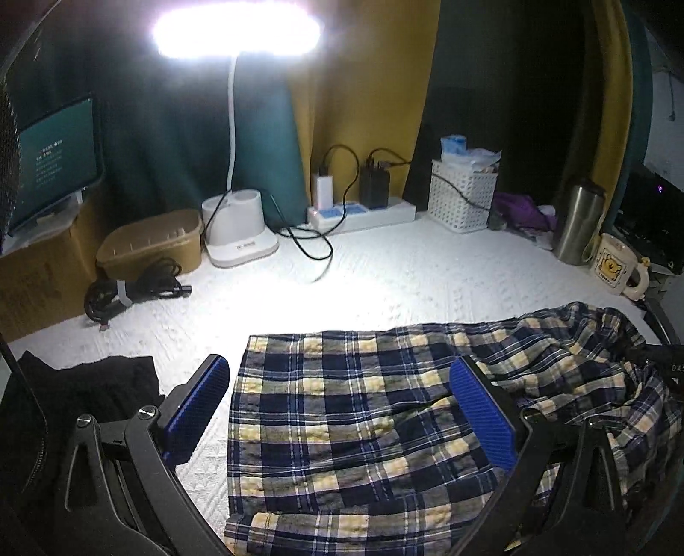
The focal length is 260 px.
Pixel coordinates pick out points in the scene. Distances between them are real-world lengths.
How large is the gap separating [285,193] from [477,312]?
0.315 meters

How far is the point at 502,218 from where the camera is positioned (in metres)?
0.442

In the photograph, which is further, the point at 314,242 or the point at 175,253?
the point at 314,242

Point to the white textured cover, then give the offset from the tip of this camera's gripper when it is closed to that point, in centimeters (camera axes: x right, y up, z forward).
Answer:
(385,278), offset (5.7, 3.8, 19.0)

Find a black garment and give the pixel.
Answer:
(86, 385)

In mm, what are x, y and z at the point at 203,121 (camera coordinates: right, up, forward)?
(-183, 216, 271)

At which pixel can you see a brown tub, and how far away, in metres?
(150,244), 0.264 metres

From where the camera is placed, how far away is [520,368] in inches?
7.56

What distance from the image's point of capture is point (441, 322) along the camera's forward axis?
0.855 ft

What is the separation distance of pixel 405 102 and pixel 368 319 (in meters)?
0.350

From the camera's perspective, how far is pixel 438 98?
0.398 metres

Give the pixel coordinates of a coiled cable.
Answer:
[133, 291]

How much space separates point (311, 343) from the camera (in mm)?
229

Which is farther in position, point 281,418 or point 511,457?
point 281,418

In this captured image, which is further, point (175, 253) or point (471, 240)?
point (471, 240)

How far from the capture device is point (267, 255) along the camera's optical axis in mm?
355

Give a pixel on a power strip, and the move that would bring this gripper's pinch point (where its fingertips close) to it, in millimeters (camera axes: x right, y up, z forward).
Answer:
(364,214), offset (41, 145, 290)

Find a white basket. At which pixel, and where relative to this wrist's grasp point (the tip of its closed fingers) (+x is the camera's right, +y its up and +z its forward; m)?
(479, 187), offset (0.239, 0.196, 0.252)

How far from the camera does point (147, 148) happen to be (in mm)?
266

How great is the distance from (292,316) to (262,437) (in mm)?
130

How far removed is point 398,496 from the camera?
123mm

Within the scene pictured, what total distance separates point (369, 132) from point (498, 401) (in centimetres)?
42.5

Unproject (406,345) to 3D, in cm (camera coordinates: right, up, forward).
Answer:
(6.1, -5.8, 22.9)
